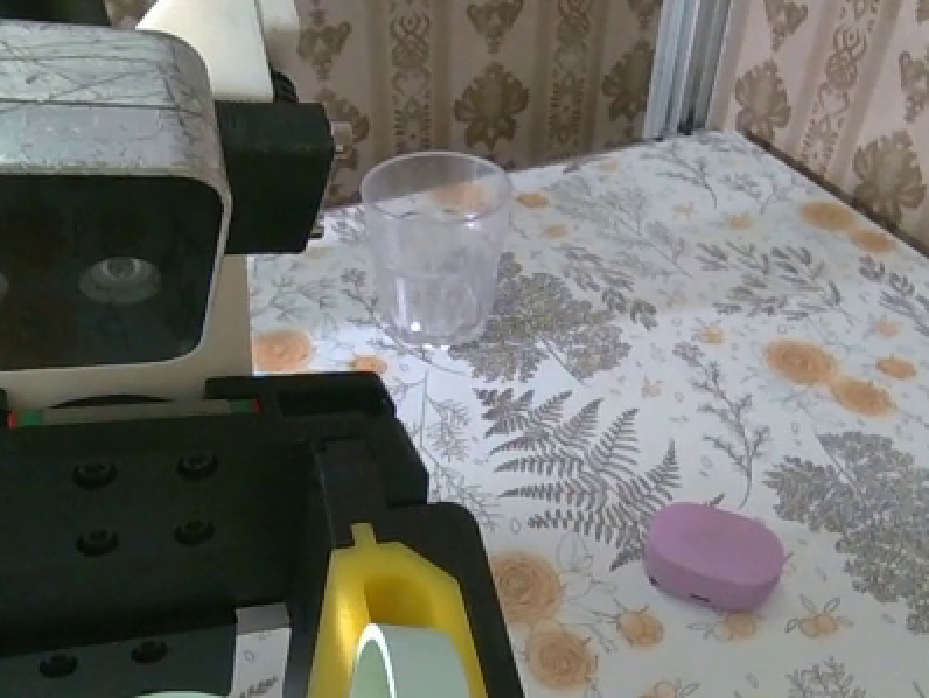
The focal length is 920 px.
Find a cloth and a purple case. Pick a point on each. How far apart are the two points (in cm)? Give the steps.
Cloth: at (806, 405), depth ~ 50.4 cm
Purple case: at (715, 556), depth ~ 39.5 cm
Difference across the image ~ 10.8 cm
Depth difference = 50.4 - 39.5 = 10.9 cm
Straight-line distance = sqrt(difference across the image**2 + depth difference**2) = sqrt(10.8**2 + 10.9**2) = 15.3 cm
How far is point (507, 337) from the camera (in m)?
0.55
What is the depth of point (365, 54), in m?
0.69
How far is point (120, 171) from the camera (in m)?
0.10
